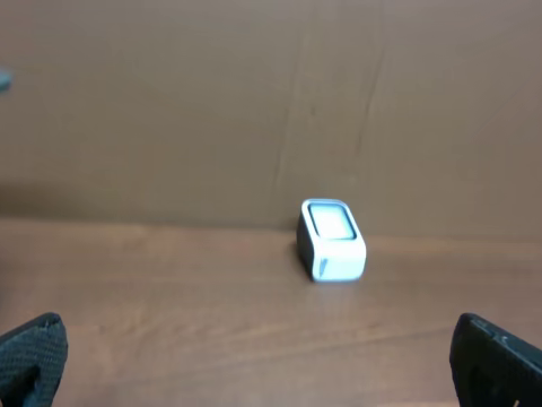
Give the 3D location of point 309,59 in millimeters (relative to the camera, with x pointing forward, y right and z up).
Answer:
(609, 63, 237)

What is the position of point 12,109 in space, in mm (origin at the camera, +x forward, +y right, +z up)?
(563, -414, 151)

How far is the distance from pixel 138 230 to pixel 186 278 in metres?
0.164

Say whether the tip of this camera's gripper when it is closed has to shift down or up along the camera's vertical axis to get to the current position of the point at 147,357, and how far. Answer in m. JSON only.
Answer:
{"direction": "down", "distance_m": 0.142}

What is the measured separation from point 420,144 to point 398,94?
0.111m

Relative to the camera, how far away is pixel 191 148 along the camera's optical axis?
2.091ft

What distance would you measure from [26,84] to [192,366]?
494 millimetres

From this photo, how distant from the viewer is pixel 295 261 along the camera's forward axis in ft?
2.093

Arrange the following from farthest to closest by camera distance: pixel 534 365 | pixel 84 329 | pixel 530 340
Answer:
pixel 530 340
pixel 84 329
pixel 534 365

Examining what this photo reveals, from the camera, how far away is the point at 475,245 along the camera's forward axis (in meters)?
0.803

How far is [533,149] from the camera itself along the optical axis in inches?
29.93

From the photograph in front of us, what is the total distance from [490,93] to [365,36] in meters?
0.272

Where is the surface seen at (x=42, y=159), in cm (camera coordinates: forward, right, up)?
(60.4, -39.1, 7.4)

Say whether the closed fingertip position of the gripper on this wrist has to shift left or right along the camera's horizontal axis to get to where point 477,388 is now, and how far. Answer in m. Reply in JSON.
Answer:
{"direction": "right", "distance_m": 0.052}

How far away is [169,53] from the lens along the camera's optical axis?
56.7 cm

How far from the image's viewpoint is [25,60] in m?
0.537

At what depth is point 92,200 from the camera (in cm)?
64.8

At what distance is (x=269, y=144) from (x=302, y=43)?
173mm

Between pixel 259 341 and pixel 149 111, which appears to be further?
pixel 149 111

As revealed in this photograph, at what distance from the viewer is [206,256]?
61.0 centimetres

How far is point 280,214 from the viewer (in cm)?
71.8

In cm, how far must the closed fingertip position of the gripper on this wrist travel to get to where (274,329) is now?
41.1

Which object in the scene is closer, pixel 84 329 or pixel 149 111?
pixel 84 329

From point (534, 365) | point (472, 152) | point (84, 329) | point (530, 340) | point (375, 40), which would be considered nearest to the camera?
point (534, 365)

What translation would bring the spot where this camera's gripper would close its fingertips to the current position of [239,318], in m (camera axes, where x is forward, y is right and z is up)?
(0.398, -0.037, -0.121)

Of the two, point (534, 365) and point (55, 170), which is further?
point (55, 170)

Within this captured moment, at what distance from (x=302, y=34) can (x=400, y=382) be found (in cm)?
51.5
